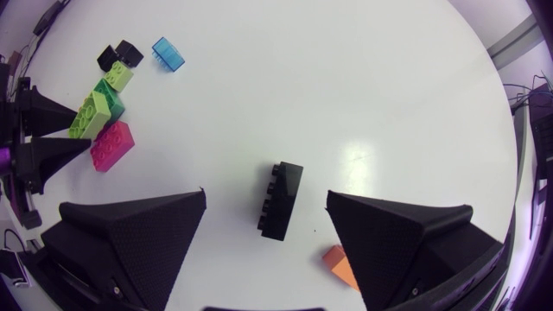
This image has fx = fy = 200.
Query: How do the surface at (373, 204) and the surface at (260, 275) compare, which is closer to the camera?
Result: surface at (373, 204)
Query: Please estimate how far the surface at (220, 60) lies from the long black brick seen at (278, 200). [centimeters] A rough figure will do. Digits only.
Result: 16
Query: From the camera's point of view, how much farther is the surface at (225, 48) than the surface at (308, 292)? [centimeters] A rough figure will do. Digits only.
Result: 4
Query: how far away is the long black brick seen at (278, 200) from the camera in this shot
[centimeters] A rough figure will do. Digits only.
Result: 15
Query: does the camera sit more than 10cm from the surface at (239, 275)
Result: Yes
Query: If I'm looking through this camera, how far away is the surface at (400, 82)? [centimeters] A rough figure will do. Digits only.
Result: 20
Query: Looking at this photo, what's the depth of the surface at (220, 60)? [centimeters] A rough figure will do. Digits only.
Result: 20
